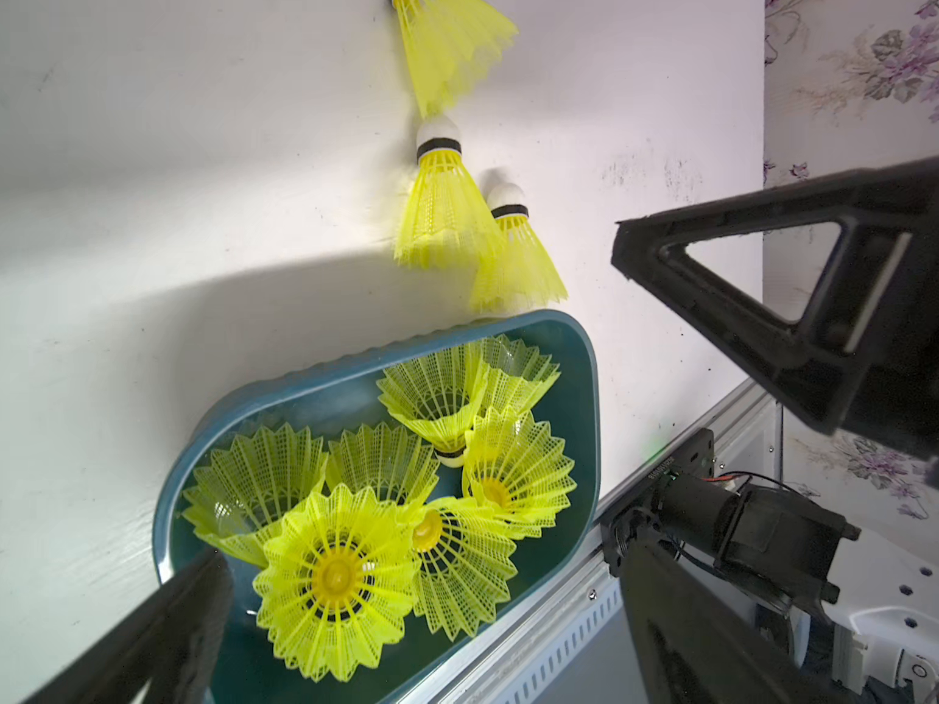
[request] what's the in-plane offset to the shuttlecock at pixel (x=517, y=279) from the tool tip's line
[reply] 5 centimetres to the right and 0 centimetres up.
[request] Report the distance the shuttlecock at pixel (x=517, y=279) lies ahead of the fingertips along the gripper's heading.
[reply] 17 centimetres from the fingertips.
